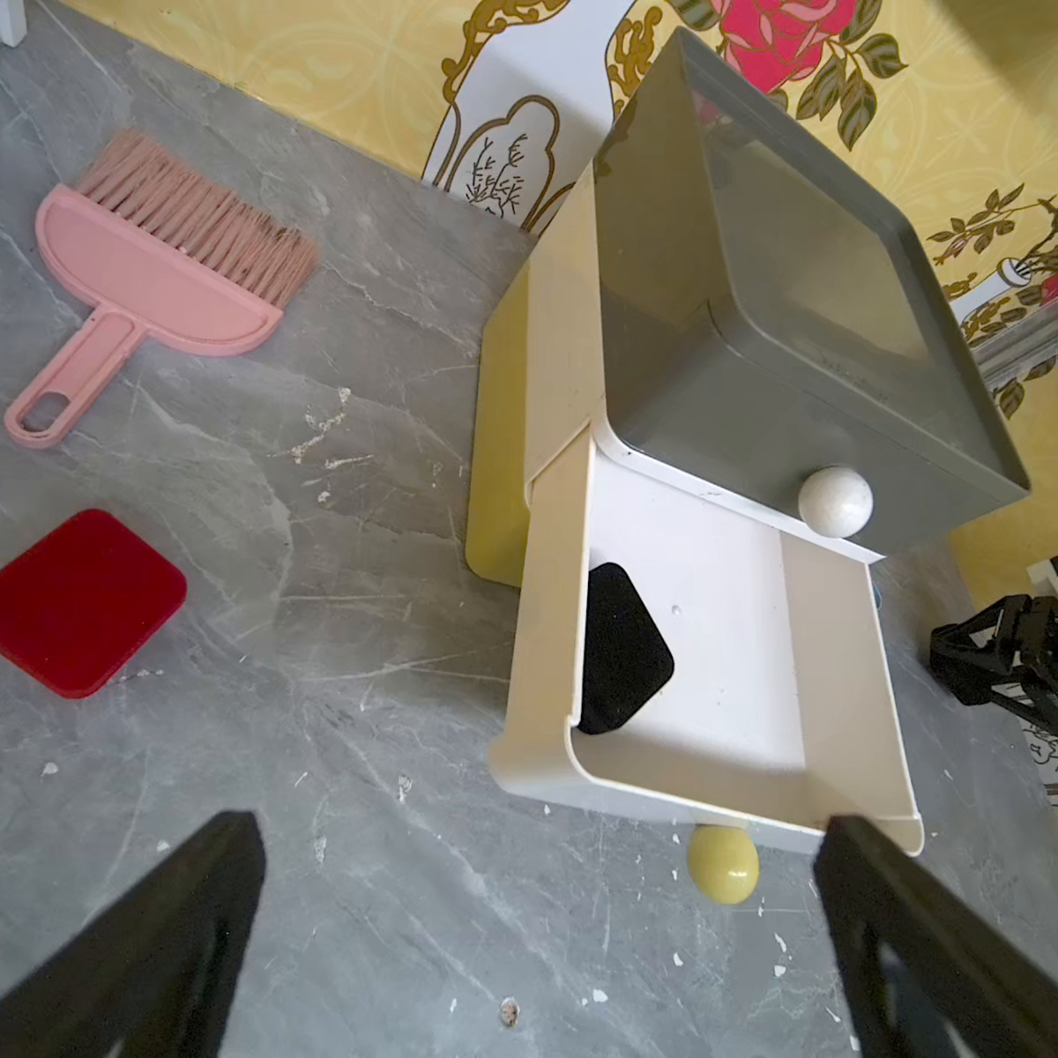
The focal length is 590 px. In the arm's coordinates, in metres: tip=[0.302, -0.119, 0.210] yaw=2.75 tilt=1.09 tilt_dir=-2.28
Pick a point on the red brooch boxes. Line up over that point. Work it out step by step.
Red brooch boxes: at (76, 600)
Spot straight below the gripper: (276, 872)
Gap right in the picture ≈ -0.099 m
Gap up in the picture ≈ 0.088 m
Picture right, in the arm's axes = (cos(yaw), sin(yaw)) = (cos(2.75), sin(2.75)) = (-0.924, 0.382)
Picture up, in the arm's axes = (-sin(yaw), cos(yaw)) = (-0.382, -0.924)
Move = gap right * picture right + gap up * picture up = -0.099 * (-0.924, 0.382) + 0.088 * (-0.382, -0.924) = (0.058, -0.119) m
Goal = tip + move = (0.302, -0.119) + (0.058, -0.119) = (0.360, -0.238) m
Length of the move = sqrt(0.058^2 + (-0.119)^2) = 0.132 m
Already lined up (within 0.02 m)? 0.132 >= 0.02, so no
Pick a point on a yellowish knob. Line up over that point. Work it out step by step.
Yellowish knob: at (721, 861)
Spot straight below the gripper: (276, 872)
Gap right in the picture ≈ 0.153 m
Gap up in the picture ≈ 0.002 m
Picture right, in the arm's axes = (cos(yaw), sin(yaw)) = (cos(2.75), sin(2.75)) = (-0.924, 0.382)
Picture up, in the arm's axes = (-sin(yaw), cos(yaw)) = (-0.382, -0.924)
Move = gap right * picture right + gap up * picture up = 0.153 * (-0.924, 0.382) + 0.002 * (-0.382, -0.924) = (-0.142, 0.057) m
Goal = tip + move = (0.302, -0.119) + (-0.142, 0.057) = (0.160, -0.062) m
Length of the move = sqrt((-0.142)^2 + 0.057^2) = 0.153 m
Already lined up (within 0.02 m)? 0.153 >= 0.02, so no
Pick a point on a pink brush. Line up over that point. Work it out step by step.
Pink brush: at (172, 264)
Spot straight below the gripper: (276, 872)
Gap right in the picture ≈ -0.116 m
Gap up in the picture ≈ 0.278 m
Picture right, in the arm's axes = (cos(yaw), sin(yaw)) = (cos(2.75), sin(2.75)) = (-0.924, 0.382)
Picture up, in the arm's axes = (-sin(yaw), cos(yaw)) = (-0.382, -0.924)
Move = gap right * picture right + gap up * picture up = -0.116 * (-0.924, 0.382) + 0.278 * (-0.382, -0.924) = (0.001, -0.301) m
Goal = tip + move = (0.302, -0.119) + (0.001, -0.301) = (0.303, -0.420) m
Length of the move = sqrt(0.001^2 + (-0.301)^2) = 0.301 m
Already lined up (within 0.02 m)? 0.301 >= 0.02, so no
